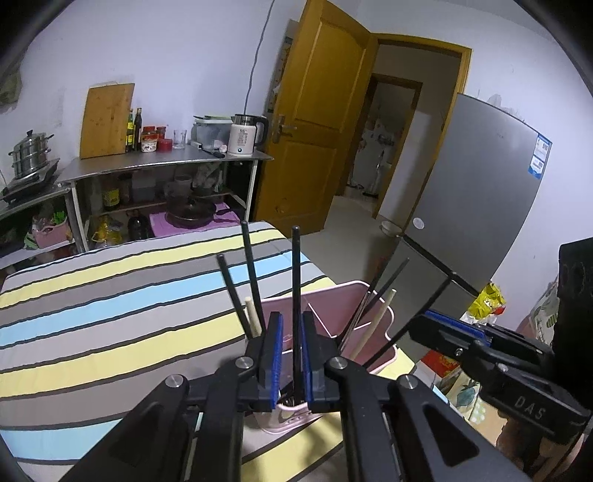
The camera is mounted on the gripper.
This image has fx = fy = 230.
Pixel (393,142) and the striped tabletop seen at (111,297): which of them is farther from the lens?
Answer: Pixel (393,142)
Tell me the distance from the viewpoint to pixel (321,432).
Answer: Approximately 22.3 cm
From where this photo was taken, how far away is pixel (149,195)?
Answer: Approximately 117.2 cm
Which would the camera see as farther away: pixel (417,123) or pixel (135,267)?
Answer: Pixel (417,123)
